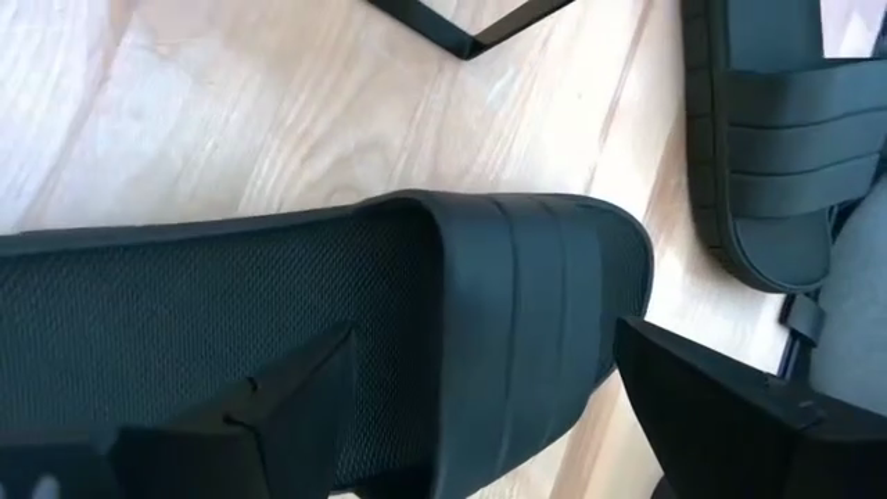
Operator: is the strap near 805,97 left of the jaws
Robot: No.
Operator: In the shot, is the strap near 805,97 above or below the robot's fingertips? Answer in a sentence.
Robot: The strap near 805,97 appears above the robot's fingertips in the shot.
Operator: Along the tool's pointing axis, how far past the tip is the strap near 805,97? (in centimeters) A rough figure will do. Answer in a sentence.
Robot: Along where the gripper points, the separation between its tips and the strap near 805,97 is 13 cm.
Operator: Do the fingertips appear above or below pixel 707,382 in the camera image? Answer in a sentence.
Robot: In the camera image, the fingertips are above pixel 707,382.
